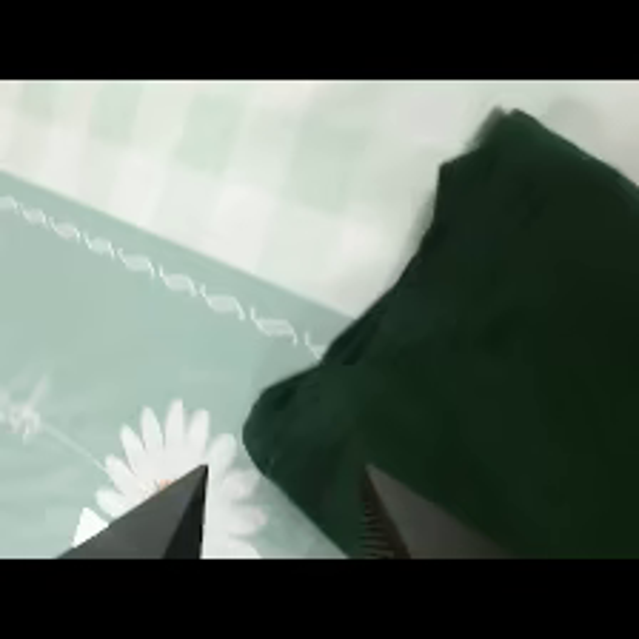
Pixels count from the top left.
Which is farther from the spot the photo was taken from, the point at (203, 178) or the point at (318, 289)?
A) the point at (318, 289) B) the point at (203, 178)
B)
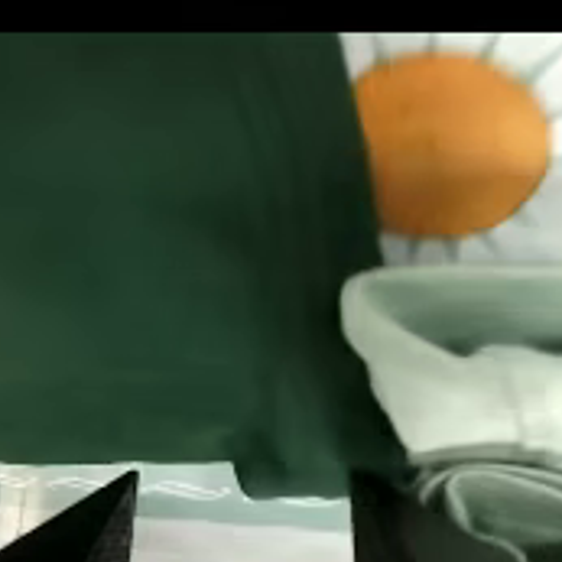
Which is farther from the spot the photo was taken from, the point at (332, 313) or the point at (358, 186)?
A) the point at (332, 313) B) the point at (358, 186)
A)
